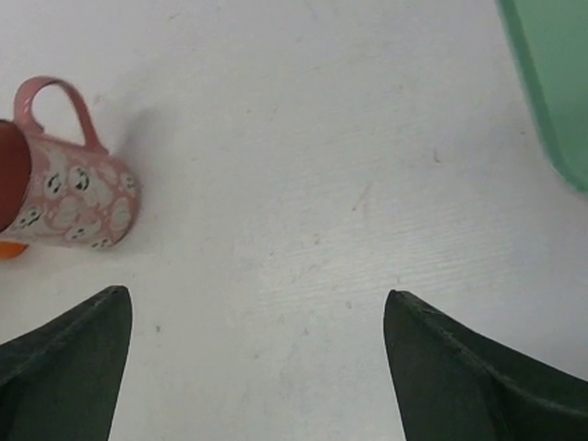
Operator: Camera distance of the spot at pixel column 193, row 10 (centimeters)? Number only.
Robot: 47.0
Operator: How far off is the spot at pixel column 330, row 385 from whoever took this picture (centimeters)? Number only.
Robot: 37.7
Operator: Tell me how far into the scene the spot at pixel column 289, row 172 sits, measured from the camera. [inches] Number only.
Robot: 16.2
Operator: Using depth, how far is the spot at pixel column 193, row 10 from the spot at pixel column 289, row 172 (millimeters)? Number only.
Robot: 180
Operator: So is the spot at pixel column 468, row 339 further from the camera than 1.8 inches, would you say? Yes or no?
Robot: yes
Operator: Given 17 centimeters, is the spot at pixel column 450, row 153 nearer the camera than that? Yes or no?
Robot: no
